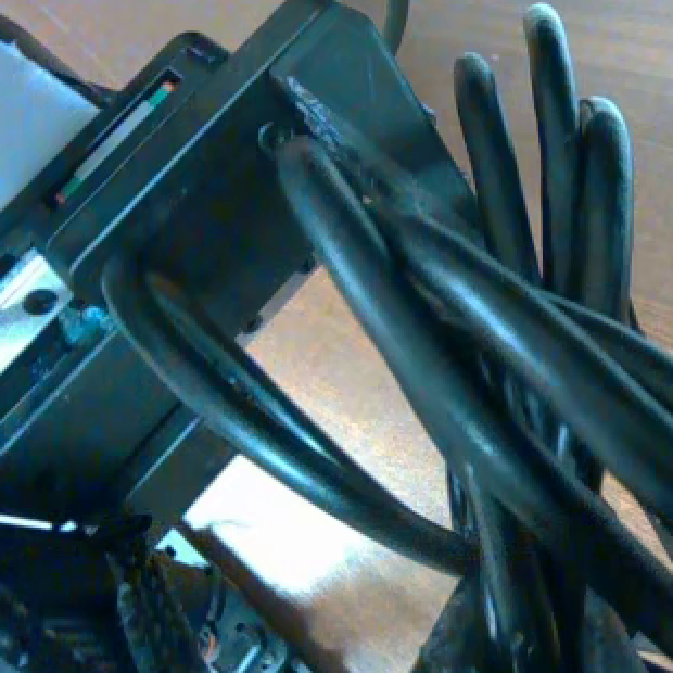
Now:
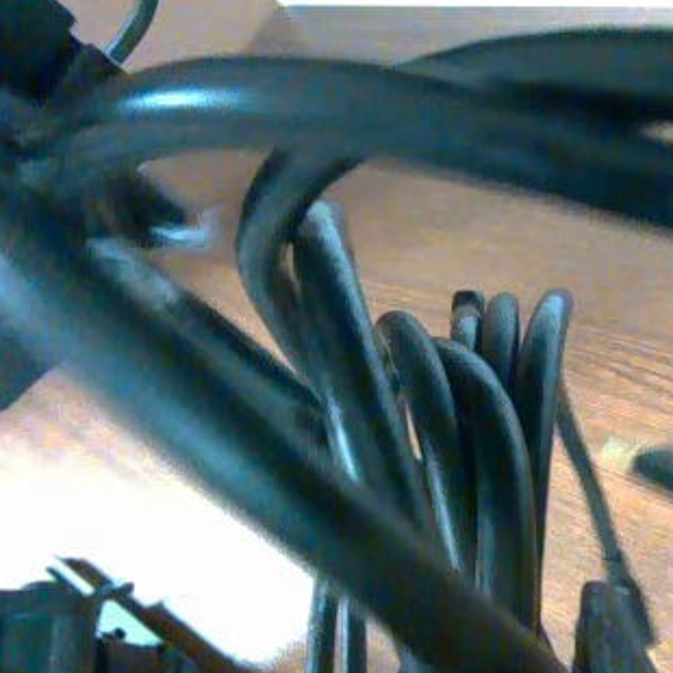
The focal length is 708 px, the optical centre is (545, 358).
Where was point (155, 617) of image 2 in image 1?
[204, 540]
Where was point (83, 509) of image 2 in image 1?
hidden
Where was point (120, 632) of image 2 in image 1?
[171, 550]
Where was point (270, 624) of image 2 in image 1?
[312, 560]
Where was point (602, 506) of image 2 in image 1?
hidden
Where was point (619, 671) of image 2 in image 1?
on the gripper
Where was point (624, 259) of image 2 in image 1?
out of view
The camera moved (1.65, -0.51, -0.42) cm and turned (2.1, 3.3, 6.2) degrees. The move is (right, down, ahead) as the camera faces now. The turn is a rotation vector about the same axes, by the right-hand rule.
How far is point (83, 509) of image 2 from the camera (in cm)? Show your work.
In image 1: hidden, so can't triangulate
Depth: about 66.8 cm
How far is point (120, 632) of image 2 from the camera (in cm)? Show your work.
In image 1: (171, 550)
Lens distortion: small
Without the rotation = (171, 550) rotated by (-2.1, -3.3, -6.2) degrees = (138, 628)
Parallax in x = 138 - 120 = 18 px
Pixels from centre = 138 - 545 = -407 px
Depth = (focal length * move right - pixels from centre * move ahead) / parallax = (708 * 1.65 - (-407) * (-0.42)) / 18 = (1168.2 - 170.94) / 18 = 997.26 / 18 = 55.4 cm
